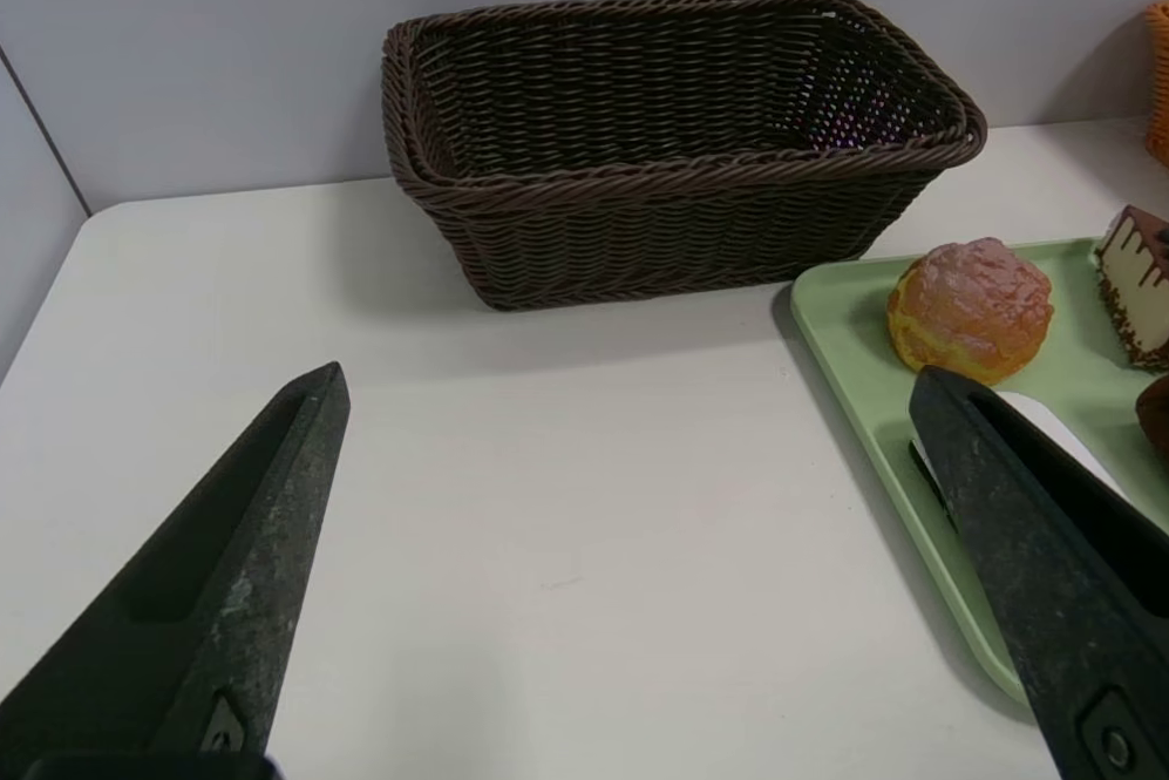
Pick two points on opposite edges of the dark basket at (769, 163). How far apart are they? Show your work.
True size ≈ 29.0 cm
Edge pixels: (392, 168), (980, 114)
Size in pixels = √((980 − 392)² + (168 − 114)²) = 590 px
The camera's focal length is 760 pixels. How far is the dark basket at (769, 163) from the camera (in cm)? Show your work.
Depth = focal length × true size / size in pixels = 760 × 29.0 / 590 = 37.4 cm
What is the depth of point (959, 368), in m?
0.367
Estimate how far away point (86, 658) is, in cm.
6.8
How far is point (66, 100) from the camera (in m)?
0.465
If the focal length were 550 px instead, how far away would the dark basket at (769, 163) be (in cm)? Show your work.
Depth = focal length × true size / size in pixels = 550 × 29.0 / 590 = 27.0 cm
